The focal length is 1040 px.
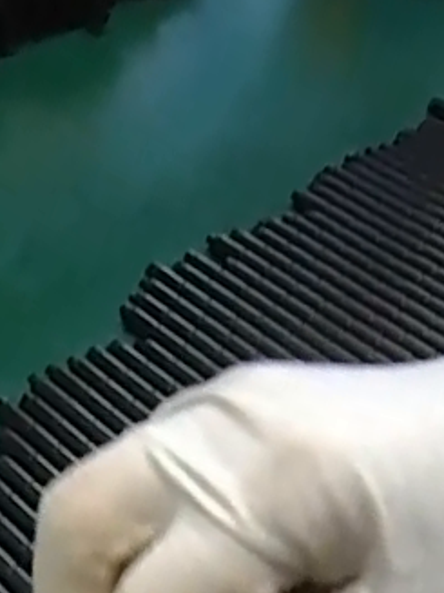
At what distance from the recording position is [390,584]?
0.189 metres

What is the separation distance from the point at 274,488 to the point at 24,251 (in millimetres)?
273

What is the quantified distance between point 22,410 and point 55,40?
27.1 cm

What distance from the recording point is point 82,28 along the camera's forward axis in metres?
0.571

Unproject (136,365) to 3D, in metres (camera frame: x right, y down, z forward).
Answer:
(-0.031, 0.025, 0.380)

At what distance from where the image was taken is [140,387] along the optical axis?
1.222ft

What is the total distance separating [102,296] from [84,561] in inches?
8.58

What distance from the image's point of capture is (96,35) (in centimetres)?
57.5

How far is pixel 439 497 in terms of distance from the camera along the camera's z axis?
0.638 ft

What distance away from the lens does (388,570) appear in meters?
0.189

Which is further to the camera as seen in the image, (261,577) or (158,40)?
(158,40)

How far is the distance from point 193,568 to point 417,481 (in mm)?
45

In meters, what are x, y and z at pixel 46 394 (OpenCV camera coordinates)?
(-0.063, 0.035, 0.369)

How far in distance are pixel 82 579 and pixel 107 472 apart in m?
0.021

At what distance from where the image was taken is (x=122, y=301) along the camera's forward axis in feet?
1.334

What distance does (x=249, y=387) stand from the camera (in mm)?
210

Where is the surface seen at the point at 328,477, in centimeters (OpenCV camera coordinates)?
(1.9, 3.3, 18.7)

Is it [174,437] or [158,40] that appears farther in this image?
[158,40]

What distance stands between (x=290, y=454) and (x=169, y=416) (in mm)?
35

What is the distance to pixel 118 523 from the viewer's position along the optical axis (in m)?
0.199
